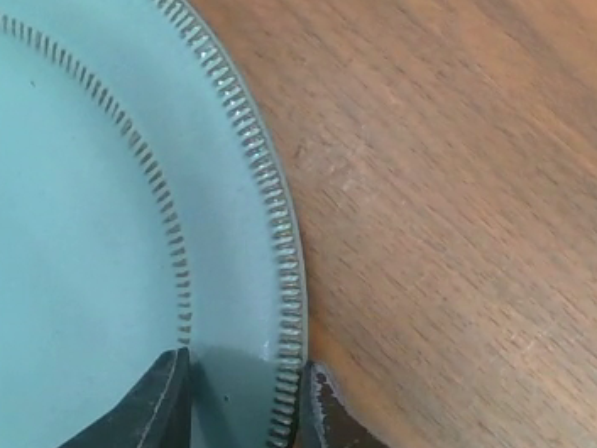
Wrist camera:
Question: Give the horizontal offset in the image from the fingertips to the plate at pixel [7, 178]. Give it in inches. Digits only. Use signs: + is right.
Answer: -2.4

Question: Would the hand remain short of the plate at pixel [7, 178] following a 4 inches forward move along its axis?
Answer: no

